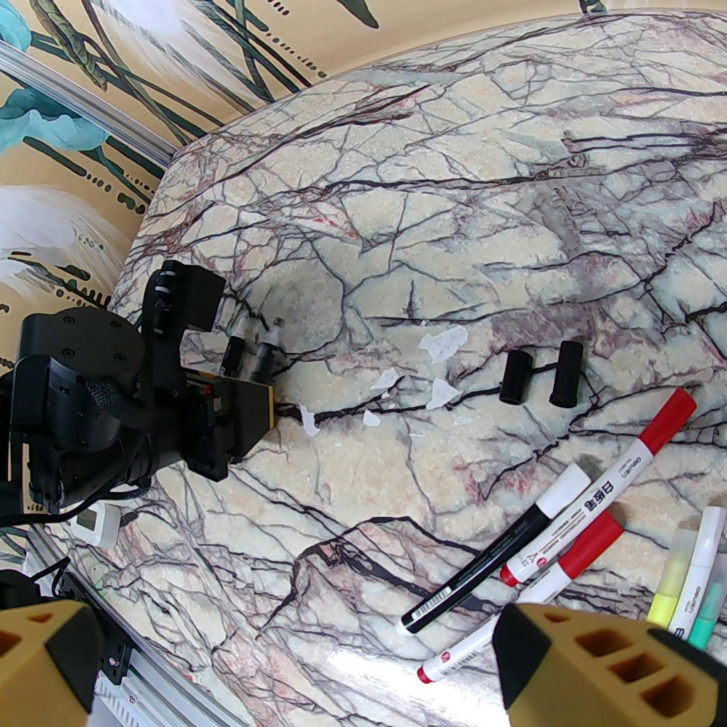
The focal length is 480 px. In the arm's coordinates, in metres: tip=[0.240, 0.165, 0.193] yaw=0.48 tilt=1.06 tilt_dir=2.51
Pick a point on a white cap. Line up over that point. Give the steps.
White cap: pixel (574, 480)
Going straight down, the gripper lands at: (519, 565)
Offset right in the picture ≈ 0.036 m
Offset up in the picture ≈ 0.040 m
Picture right, in the arm's axes = (cos(yaw), sin(yaw)) = (cos(0.48), sin(0.48)) = (0.887, 0.462)
Picture up, in the arm's axes = (-sin(yaw), cos(yaw)) = (-0.462, 0.887)
Move = offset right * picture right + offset up * picture up = 0.036 * (0.887, 0.462) + 0.040 * (-0.462, 0.887) = (0.013, 0.052) m
Target = tip + move = (0.240, 0.165) + (0.013, 0.052) = (0.253, 0.217) m
Length of the move = sqrt(0.013^2 + 0.052^2) = 0.054 m
Lined up to begin with (within 0.02 m)? 0.054 >= 0.02, so no
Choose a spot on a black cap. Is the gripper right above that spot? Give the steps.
Black cap: pixel (517, 372)
Going straight down, the gripper lands at: (519, 565)
Offset right in the picture ≈ 0.011 m
Offset up in the picture ≈ 0.112 m
Picture right, in the arm's axes = (cos(yaw), sin(yaw)) = (cos(0.48), sin(0.48)) = (0.887, 0.462)
Picture up, in the arm's axes = (-sin(yaw), cos(yaw)) = (-0.462, 0.887)
Move = offset right * picture right + offset up * picture up = 0.011 * (0.887, 0.462) + 0.112 * (-0.462, 0.887) = (-0.042, 0.104) m
Target = tip + move = (0.240, 0.165) + (-0.042, 0.104) = (0.198, 0.269) m
Length of the move = sqrt((-0.042)^2 + 0.104^2) = 0.112 m
Lined up (within 0.02 m)? 0.112 >= 0.02, so no
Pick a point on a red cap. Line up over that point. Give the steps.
Red cap: pixel (678, 407)
Going straight down, the gripper lands at: (519, 565)
Offset right in the picture ≈ 0.104 m
Offset up in the picture ≈ 0.063 m
Picture right, in the arm's axes = (cos(yaw), sin(yaw)) = (cos(0.48), sin(0.48)) = (0.887, 0.462)
Picture up, in the arm's axes = (-sin(yaw), cos(yaw)) = (-0.462, 0.887)
Move = offset right * picture right + offset up * picture up = 0.104 * (0.887, 0.462) + 0.063 * (-0.462, 0.887) = (0.063, 0.104) m
Target = tip + move = (0.240, 0.165) + (0.063, 0.104) = (0.303, 0.269) m
Length of the move = sqrt(0.063^2 + 0.104^2) = 0.122 m
Lined up to begin with (within 0.02 m)? 0.122 >= 0.02, so no
